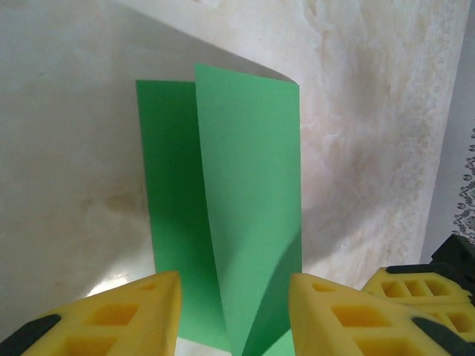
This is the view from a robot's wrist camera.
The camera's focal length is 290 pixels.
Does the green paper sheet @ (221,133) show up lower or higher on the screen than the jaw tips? higher
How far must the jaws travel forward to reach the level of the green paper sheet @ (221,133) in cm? around 1.8 cm
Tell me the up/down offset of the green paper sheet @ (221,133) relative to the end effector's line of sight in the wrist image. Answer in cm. 4.5 cm up
